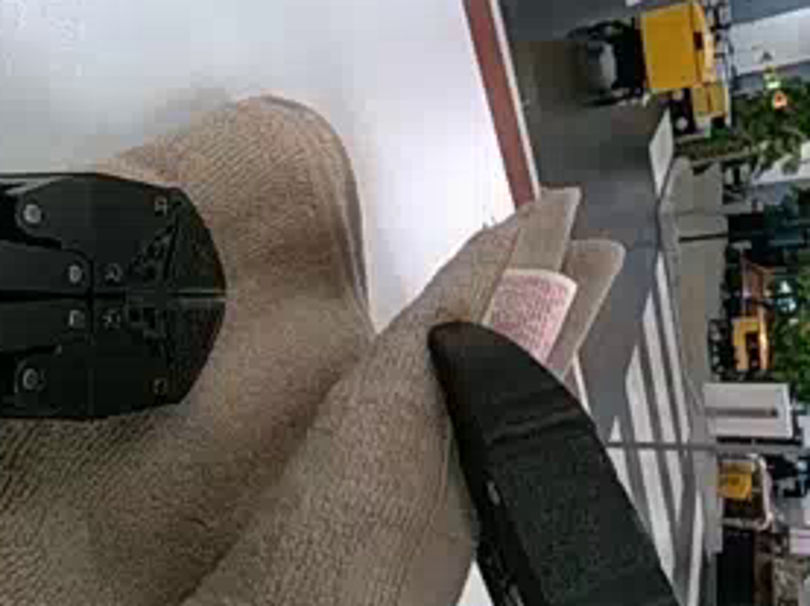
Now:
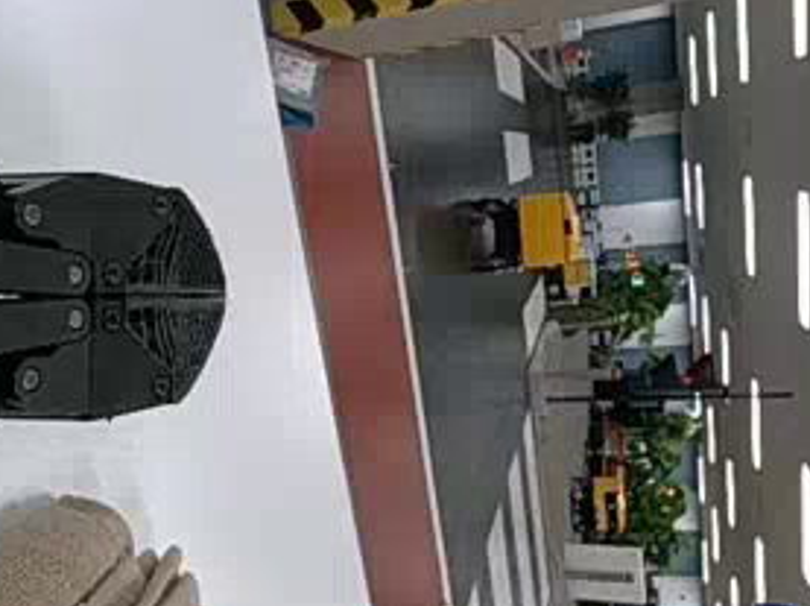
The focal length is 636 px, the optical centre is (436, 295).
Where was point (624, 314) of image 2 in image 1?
[764, 142]
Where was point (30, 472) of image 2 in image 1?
[212, 80]
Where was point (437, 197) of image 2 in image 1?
[552, 28]
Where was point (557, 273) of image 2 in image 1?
[684, 105]
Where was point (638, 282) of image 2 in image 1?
[781, 104]
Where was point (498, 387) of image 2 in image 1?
[628, 228]
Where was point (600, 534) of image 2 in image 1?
[741, 373]
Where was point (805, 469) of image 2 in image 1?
out of view
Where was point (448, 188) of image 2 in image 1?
[563, 16]
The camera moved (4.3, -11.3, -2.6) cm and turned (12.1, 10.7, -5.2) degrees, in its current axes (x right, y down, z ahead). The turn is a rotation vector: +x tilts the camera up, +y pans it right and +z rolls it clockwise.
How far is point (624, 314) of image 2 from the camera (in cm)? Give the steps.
Same point in image 1: (764, 142)
Lens distortion: small
Corrected for the turn = (764, 142) rotated by (-12.1, -10.7, 5.2) degrees = (625, 307)
Shift in y = 307 − 314 = -7 px, too small to triangulate
Depth ≈ 891.5 cm
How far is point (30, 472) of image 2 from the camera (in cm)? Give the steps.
Same point in image 1: (212, 80)
Lens distortion: small
Corrected for the turn = (212, 80) rotated by (-12.1, -10.7, 5.2) degrees = (99, 185)
Shift in y = 185 − 472 = -287 px
Pixels from centre = 185 − 295 = -110 px
Depth = (focal length × move down − pixels from centre × move ahead) / shift = (636 × (-11.3) − (-110) × (-2.6)) / (-287) = (-7186.8 − 286) / (-287) = -7472.8 / (-287) = 26.0 cm
